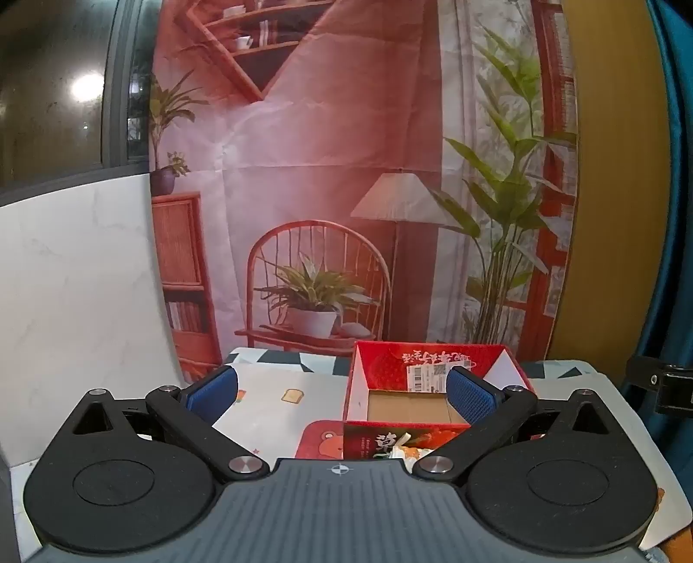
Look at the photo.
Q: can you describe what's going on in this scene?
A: a dark gripper with blue pads is reaching over a table with a light patterned cover. there's an open cardboard carton on the table, and behind it hangs a backdrop printed with a chair, a lamp and potted plants. a pale panel with a dark-framed window is on the left, and a blue curtain hangs on the right.
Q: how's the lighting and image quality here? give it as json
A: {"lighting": "indoor, fairly even", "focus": "mostly sharp, a bit soft", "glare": "bright reflection in the window at upper left"}
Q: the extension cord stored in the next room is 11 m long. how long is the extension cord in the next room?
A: 11 m
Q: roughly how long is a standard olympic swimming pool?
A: an olympic pool is 50 metres long.
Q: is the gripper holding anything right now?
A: no, nothing between the pads
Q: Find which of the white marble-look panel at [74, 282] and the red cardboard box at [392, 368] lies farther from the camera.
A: The white marble-look panel
